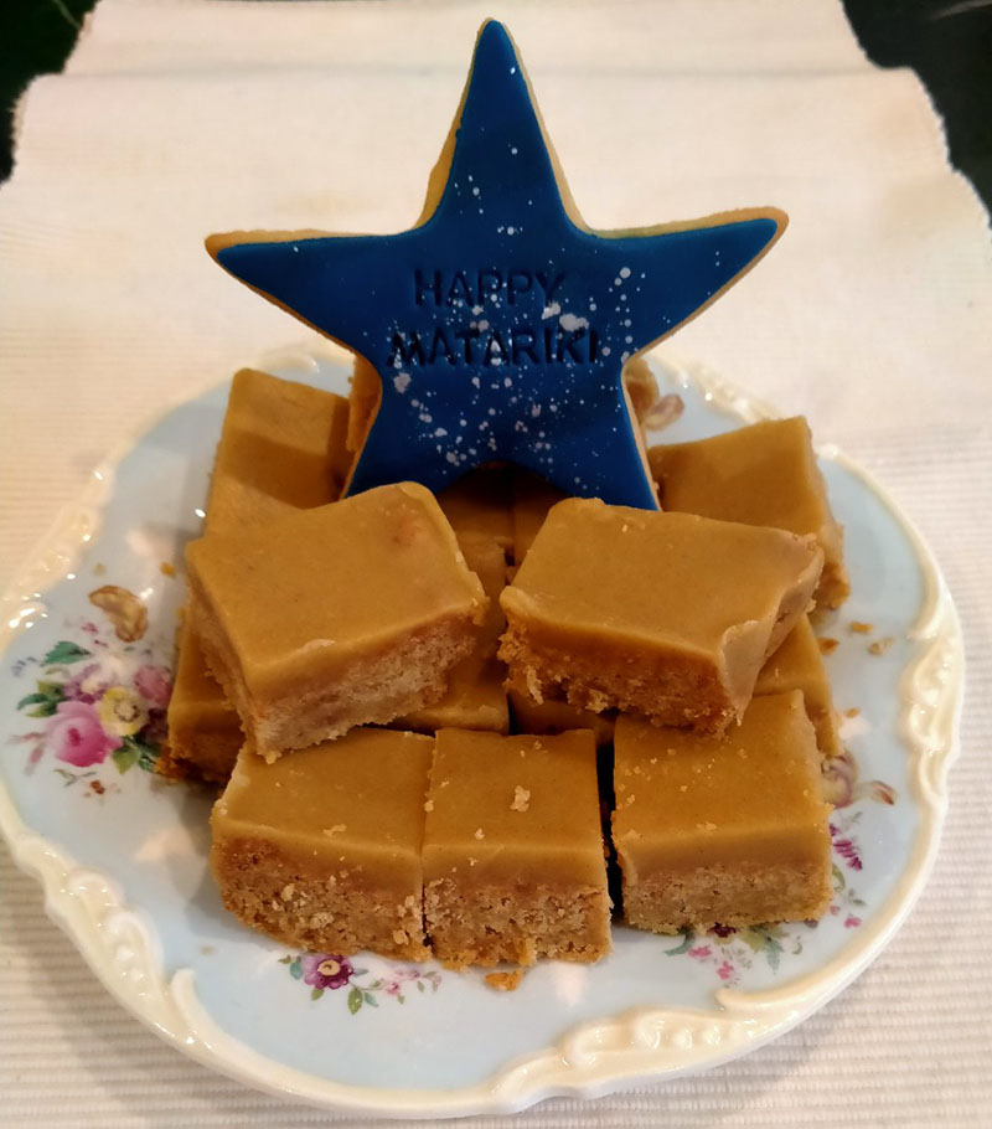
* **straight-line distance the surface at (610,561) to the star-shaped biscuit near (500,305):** 0.048 m.
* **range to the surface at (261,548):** 0.258 m.
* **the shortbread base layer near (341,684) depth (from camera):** 0.249 m.
